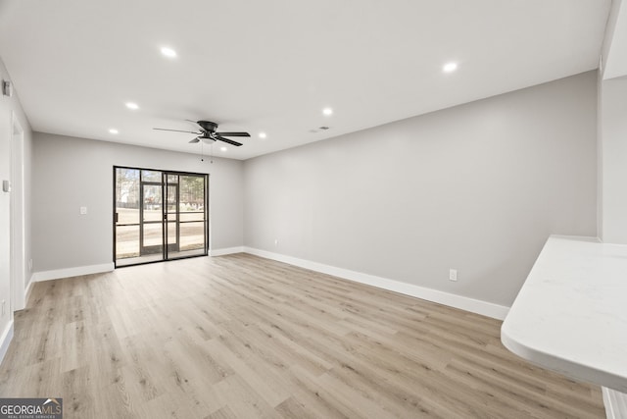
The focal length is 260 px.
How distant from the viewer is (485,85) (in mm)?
2816

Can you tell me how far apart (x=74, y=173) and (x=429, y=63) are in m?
6.07

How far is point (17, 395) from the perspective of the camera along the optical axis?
5.92ft

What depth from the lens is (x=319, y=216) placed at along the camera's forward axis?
516 centimetres

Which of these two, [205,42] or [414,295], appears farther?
[414,295]

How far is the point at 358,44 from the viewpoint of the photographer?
83.8 inches

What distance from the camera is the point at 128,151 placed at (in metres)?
5.45

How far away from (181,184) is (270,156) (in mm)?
2319

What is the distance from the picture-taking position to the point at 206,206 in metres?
6.78

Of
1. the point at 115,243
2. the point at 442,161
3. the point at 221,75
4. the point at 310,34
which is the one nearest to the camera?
the point at 310,34

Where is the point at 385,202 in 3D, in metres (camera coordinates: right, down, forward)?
(1.12, -0.11, 4.09)

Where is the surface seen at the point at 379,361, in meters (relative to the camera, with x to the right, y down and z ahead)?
(0.56, 1.29, 2.22)

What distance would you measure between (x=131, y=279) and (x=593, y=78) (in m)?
6.78

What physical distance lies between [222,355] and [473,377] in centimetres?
205

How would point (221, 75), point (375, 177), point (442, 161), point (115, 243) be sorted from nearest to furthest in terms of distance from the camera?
point (221, 75) → point (442, 161) → point (375, 177) → point (115, 243)

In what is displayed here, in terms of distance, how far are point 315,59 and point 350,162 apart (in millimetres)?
2400

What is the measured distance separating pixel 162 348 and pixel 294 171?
160 inches

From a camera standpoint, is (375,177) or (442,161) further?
(375,177)

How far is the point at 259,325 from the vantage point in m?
2.89

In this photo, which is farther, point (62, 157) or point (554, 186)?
point (62, 157)

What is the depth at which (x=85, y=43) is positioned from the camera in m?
2.09

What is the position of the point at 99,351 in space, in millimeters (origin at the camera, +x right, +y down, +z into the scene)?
(-1917, 1272, 2348)

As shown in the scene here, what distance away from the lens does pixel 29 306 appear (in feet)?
11.1
